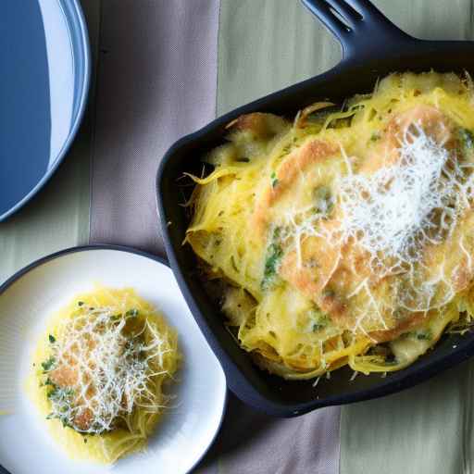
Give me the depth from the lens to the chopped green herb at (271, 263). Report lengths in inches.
Approximately 30.0 in
